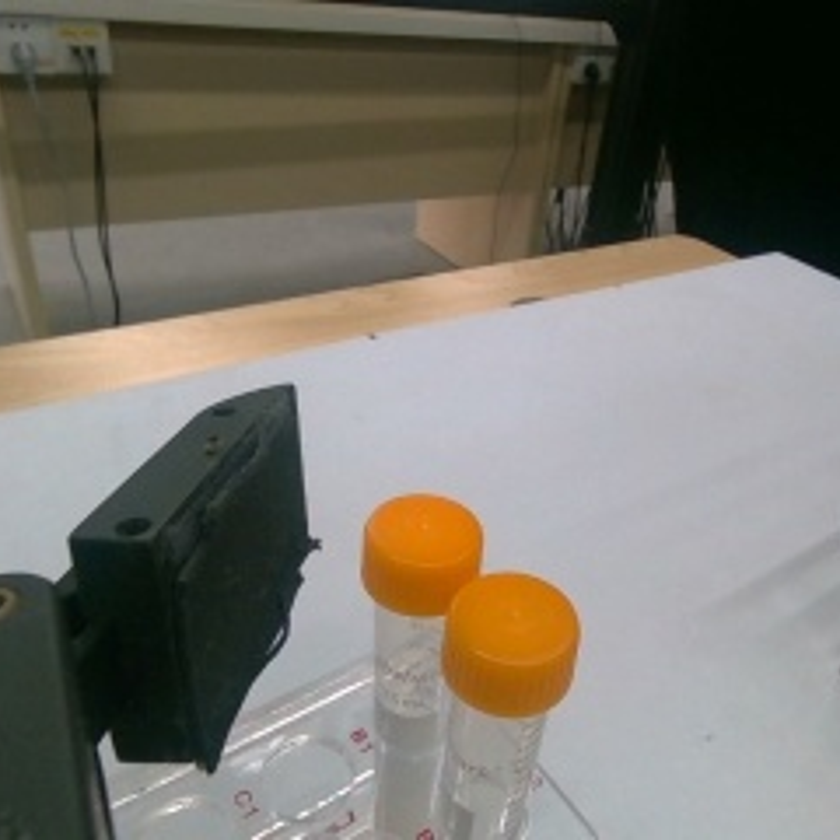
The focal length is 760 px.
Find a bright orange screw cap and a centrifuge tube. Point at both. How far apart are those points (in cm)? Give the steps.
Bright orange screw cap: at (512, 631), depth ≈ 11.3 cm
Centrifuge tube: at (425, 537), depth ≈ 12.8 cm
Offset in the image plane ≈ 1.9 cm
Depth offset = 12.8 - 11.3 = 1.5 cm
Total distance = √(offset in the image plane² + depth offset²) = √(1.9² + 1.5²) = 2.4 cm
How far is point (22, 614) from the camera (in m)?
0.06
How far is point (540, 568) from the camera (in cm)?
29.6
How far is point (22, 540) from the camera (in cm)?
27.3
